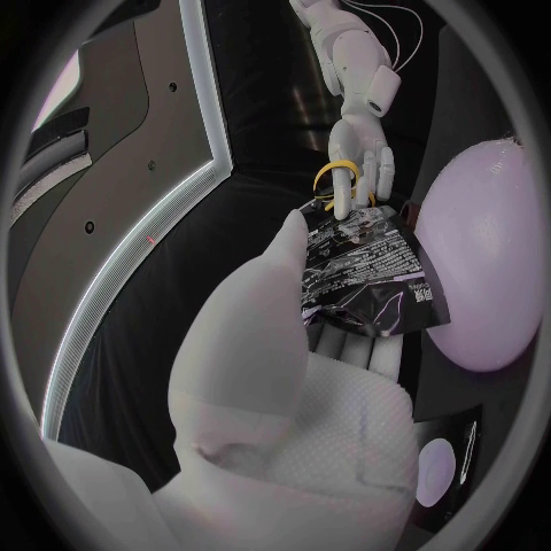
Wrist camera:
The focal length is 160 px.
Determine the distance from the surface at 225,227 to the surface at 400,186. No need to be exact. 131 cm
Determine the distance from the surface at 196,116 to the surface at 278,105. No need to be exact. 72 cm
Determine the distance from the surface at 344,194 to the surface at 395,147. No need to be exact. 108 cm
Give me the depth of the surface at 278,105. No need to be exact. 98 cm
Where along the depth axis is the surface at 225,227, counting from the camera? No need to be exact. 106 cm
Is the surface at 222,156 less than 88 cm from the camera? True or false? false
